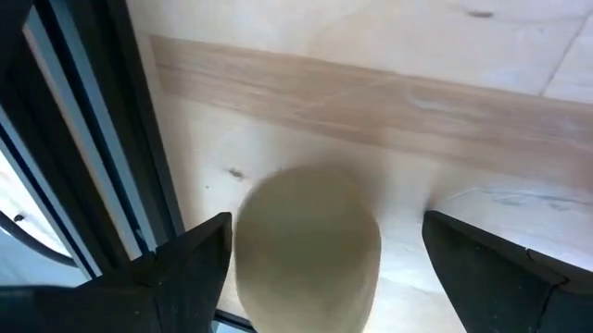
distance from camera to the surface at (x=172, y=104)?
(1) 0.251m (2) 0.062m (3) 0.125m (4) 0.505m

3

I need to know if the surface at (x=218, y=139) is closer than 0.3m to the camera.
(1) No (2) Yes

2

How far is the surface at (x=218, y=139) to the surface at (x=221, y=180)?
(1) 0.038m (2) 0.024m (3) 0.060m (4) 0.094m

2

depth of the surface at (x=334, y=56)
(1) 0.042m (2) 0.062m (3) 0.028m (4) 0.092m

4

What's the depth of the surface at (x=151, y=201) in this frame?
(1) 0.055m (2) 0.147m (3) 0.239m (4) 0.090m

2

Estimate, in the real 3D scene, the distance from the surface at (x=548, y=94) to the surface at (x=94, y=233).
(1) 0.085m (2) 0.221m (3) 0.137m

2

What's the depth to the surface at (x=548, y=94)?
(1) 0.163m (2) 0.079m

2

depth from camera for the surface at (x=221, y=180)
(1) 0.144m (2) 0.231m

1

